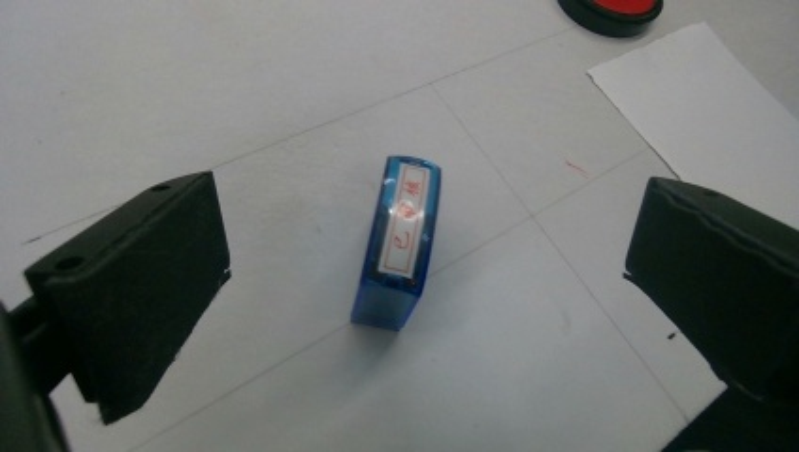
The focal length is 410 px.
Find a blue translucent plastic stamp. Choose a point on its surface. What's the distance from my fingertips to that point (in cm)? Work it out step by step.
Where the fingertips would meet: at (417, 208), depth ≈ 10.8 cm
Blue translucent plastic stamp: at (404, 225), depth ≈ 12.4 cm
Forward = object depth - fingertip depth = 12.4 - 10.8 = 1.6 cm
Right of the fingertips ≈ -0.3 cm
Down from the fingertips ≈ 0.4 cm
Straight-line distance = sqrt(forward^2 + right^2 + down^2) = sqrt(1.6^2 + (-0.3)^2 + 0.4^2) = 1.7 cm
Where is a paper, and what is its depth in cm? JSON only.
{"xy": [720, 129], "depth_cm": 24.1}
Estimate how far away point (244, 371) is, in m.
0.15
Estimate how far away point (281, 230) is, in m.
0.18
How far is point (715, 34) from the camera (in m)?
0.28
